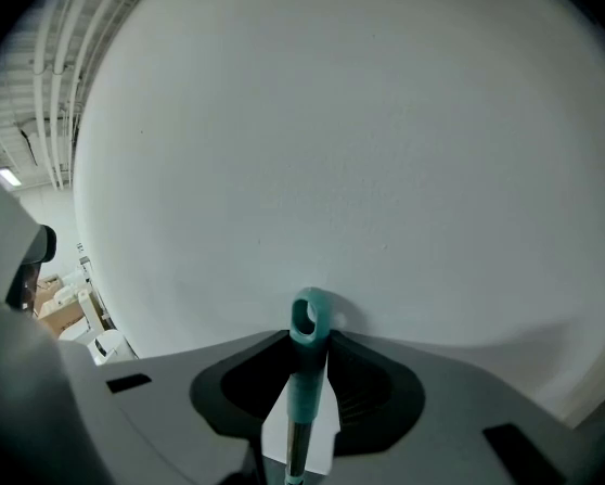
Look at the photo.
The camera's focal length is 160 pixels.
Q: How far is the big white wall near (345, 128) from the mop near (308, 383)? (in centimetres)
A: 15.9 centimetres
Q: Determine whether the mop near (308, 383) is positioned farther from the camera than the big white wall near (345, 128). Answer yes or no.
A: yes
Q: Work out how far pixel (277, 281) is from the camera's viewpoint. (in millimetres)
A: 96 millimetres
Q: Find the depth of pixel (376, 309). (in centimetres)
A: 7.8 centimetres
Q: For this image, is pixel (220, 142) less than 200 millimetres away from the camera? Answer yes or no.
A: yes
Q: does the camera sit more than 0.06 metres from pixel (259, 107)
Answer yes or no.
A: yes
